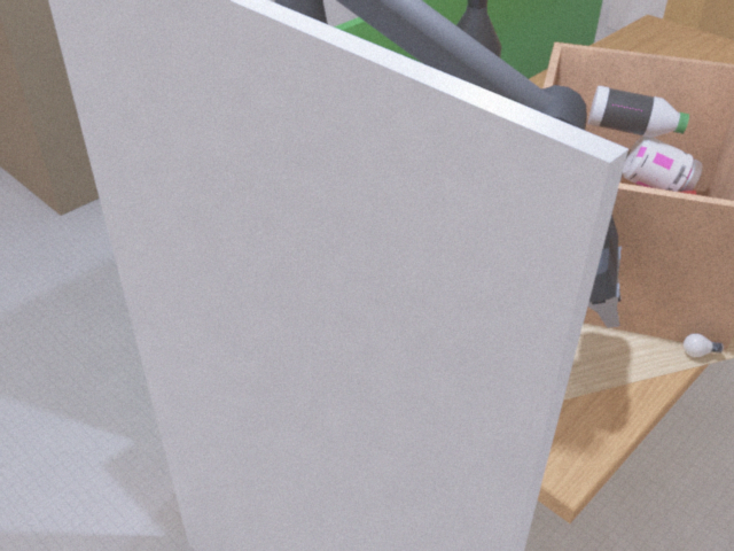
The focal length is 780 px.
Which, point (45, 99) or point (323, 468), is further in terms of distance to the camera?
point (45, 99)

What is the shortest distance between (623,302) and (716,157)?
41.0cm

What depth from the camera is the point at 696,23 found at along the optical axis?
8.497 feet

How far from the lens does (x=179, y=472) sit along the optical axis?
4.361 feet

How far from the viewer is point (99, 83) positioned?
83.7 cm

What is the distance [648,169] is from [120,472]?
120.8cm

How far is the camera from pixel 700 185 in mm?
1308

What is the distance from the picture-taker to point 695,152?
127.4 centimetres

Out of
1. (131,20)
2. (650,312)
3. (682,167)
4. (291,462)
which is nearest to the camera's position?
(131,20)

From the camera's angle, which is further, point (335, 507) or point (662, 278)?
point (662, 278)

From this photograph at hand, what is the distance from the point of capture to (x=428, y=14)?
769 mm

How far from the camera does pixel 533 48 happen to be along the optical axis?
1845 mm

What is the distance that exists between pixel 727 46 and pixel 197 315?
1430 millimetres

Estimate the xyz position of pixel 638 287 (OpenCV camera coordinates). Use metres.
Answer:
(0.350, 0.016, 1.001)

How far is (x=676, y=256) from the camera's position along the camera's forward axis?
3.137 feet

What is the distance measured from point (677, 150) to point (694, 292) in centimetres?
27.7

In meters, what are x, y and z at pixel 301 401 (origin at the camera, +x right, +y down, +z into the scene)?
(-0.072, 0.137, 0.849)
